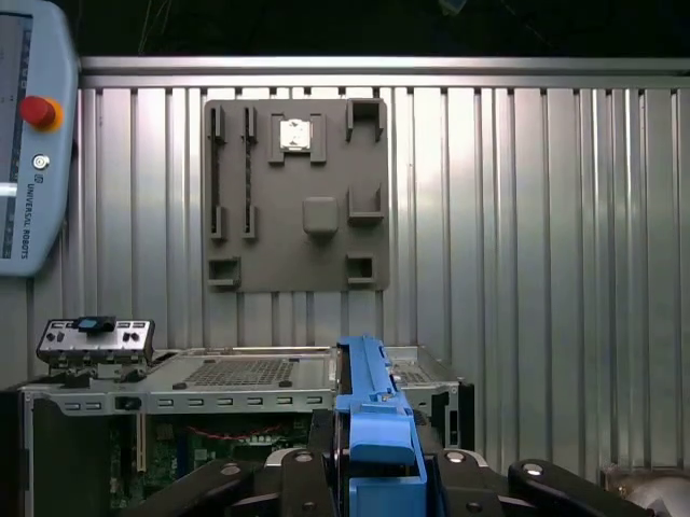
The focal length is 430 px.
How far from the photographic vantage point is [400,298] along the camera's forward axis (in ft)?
1.625

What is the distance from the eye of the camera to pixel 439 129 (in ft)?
1.633

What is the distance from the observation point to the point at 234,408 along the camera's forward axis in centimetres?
31.6

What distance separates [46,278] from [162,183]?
17.0 cm

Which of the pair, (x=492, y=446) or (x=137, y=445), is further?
(x=492, y=446)

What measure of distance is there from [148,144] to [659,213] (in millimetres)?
610

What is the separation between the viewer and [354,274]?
1.523 feet

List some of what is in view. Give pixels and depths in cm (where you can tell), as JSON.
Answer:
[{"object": "teach pendant", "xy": [27, 139], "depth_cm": 44.5}, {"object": "grey fixture plate", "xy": [297, 193]}]

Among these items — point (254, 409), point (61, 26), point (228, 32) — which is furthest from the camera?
point (228, 32)

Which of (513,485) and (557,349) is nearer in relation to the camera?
(513,485)

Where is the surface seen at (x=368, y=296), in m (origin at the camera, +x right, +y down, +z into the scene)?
(0.027, 0.038, 0.493)

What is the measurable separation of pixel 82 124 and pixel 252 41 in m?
1.001

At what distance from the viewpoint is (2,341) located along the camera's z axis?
18.86 inches

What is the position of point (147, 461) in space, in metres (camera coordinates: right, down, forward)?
(-0.214, 0.214, 0.457)

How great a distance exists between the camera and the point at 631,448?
0.504m

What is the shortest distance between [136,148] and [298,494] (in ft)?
1.611

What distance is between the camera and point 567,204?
0.503 m

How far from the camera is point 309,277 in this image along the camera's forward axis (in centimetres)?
48.4
